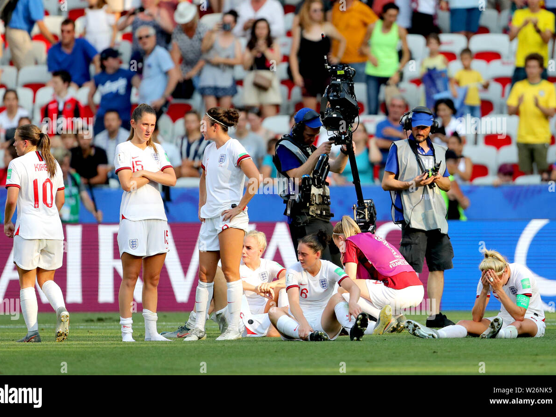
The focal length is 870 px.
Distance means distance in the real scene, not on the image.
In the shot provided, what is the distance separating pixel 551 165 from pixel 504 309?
6.44 meters

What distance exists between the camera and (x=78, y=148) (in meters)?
13.4

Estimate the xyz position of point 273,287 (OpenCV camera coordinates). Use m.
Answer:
(-0.04, 0.76, 8.41)

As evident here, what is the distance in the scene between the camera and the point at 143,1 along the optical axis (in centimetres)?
1554

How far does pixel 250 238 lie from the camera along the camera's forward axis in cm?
901

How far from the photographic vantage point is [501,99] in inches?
609

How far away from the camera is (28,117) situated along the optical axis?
49.7 feet

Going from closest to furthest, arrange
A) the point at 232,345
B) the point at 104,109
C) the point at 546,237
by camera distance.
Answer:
the point at 232,345 → the point at 546,237 → the point at 104,109

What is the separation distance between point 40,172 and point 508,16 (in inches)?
445

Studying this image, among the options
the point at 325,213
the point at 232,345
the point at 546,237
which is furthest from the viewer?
the point at 546,237

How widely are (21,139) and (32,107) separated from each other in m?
8.25

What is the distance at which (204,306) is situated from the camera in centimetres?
785

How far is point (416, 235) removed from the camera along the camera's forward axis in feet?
29.6

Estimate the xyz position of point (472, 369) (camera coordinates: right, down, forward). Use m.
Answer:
(1.24, 1.03, 5.51)

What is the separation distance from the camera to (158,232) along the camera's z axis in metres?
7.55

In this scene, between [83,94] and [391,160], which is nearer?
[391,160]

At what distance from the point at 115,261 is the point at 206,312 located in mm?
4249

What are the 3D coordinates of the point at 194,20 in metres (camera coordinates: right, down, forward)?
(-1.45, -3.27, 15.06)

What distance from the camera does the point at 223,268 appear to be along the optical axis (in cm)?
774

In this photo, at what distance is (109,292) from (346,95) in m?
5.11

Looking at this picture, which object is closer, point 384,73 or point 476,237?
point 476,237

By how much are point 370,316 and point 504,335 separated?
1.24 m
